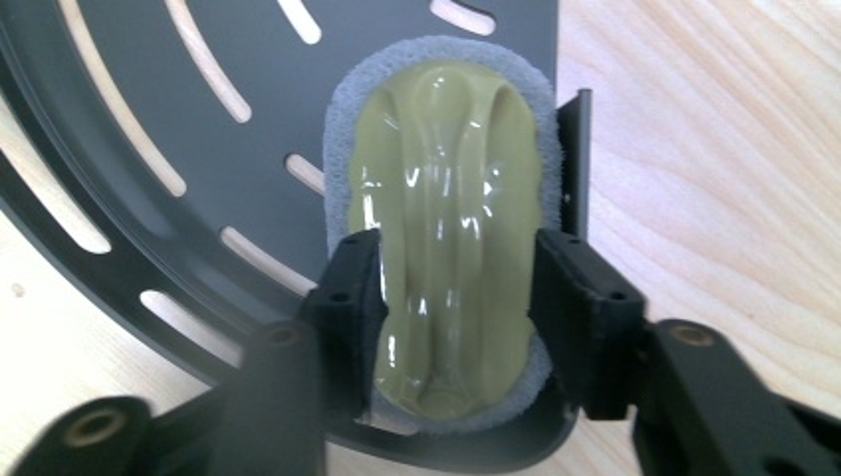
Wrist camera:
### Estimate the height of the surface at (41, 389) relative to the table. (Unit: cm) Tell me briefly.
Its height is 0 cm.

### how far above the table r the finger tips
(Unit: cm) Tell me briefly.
The drop is 6 cm.

